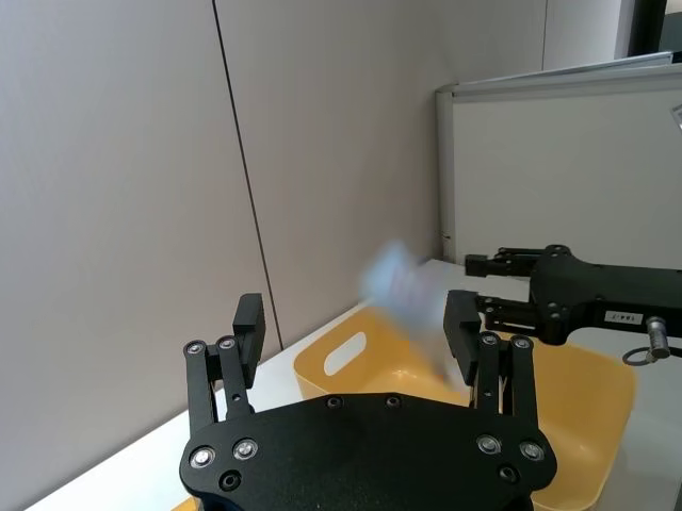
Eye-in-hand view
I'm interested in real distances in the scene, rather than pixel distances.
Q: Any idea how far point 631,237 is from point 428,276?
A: about 37.3 centimetres
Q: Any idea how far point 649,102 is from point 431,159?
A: about 39.1 centimetres
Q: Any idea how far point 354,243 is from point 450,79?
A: about 40.7 centimetres
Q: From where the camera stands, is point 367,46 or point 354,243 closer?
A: point 367,46
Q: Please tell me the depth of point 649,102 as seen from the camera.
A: about 59.3 centimetres
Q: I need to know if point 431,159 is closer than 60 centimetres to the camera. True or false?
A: false
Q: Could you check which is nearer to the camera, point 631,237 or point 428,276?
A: point 631,237
